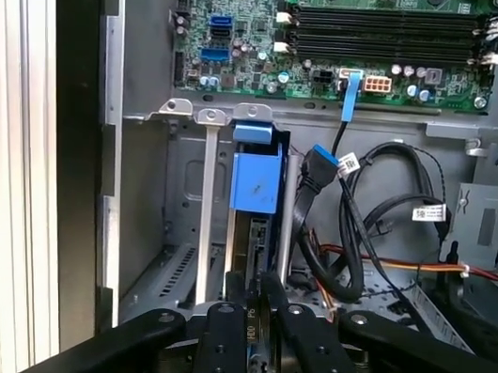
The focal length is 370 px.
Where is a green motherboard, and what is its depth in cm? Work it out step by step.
Location: (272, 24)
Edges: (174, 12), (485, 36)
Size in the image = √((485 - 174)² + (36 - 12)²) = 312 px
Physical size ≈ 23.0 cm
Depth = focal length × physical size / size in the image = 370 × 23.0 / 312 = 27.3 cm
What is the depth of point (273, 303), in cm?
12.7
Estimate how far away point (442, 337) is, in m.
0.238
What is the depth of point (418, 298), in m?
0.292
